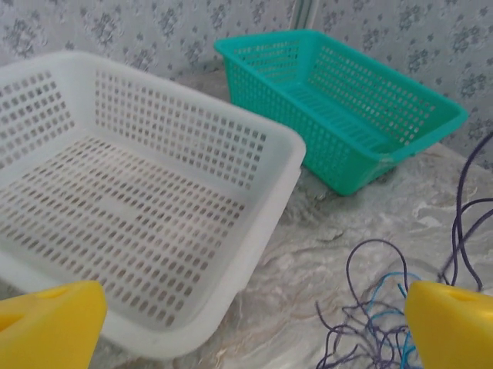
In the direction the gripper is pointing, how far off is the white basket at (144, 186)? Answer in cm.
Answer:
Approx. 27.2 cm.
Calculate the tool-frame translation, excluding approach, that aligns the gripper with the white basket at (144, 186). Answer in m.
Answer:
Go 0.138 m left and 0.094 m down.
